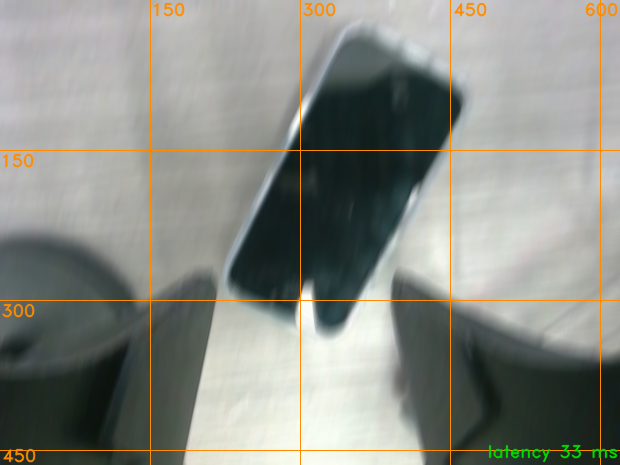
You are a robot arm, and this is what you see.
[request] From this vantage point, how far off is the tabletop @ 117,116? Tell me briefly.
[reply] I'd estimate 0.189 metres.
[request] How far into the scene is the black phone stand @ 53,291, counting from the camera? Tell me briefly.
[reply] Estimated at 0.190 metres.
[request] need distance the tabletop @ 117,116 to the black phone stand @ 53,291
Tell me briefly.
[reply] Around 0.093 metres.
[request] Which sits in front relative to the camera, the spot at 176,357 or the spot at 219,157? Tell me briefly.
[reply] The spot at 176,357 is closer to the camera.
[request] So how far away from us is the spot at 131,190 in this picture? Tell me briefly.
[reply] Somewhere near 0.197 metres.
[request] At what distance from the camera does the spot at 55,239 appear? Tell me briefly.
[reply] The spot at 55,239 sits about 0.200 metres away.
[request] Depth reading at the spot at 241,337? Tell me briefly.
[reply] The depth is 0.217 metres.
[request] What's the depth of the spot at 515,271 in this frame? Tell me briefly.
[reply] 0.217 metres.
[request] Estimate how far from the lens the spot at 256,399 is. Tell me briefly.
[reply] Somewhere near 0.226 metres.
